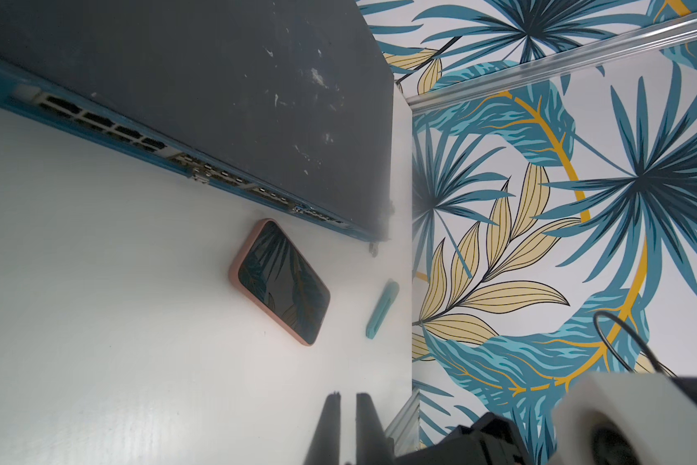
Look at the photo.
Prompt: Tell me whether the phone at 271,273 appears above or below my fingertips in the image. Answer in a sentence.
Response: The phone at 271,273 appears above the fingertips in the image.

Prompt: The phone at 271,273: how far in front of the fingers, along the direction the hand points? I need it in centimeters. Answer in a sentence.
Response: For the fingertips to be even with the phone at 271,273, the arm must advance 17.8 cm.

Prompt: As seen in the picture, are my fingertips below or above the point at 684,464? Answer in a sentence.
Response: The fingertips appear above the point at 684,464 in the picture.

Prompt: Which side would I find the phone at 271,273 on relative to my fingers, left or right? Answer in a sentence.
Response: With respect to the fingers, the phone at 271,273 is located on the left.

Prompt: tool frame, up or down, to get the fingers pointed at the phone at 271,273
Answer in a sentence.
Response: In the end effector's frame, the vertical direction toward the phone at 271,273 is down.

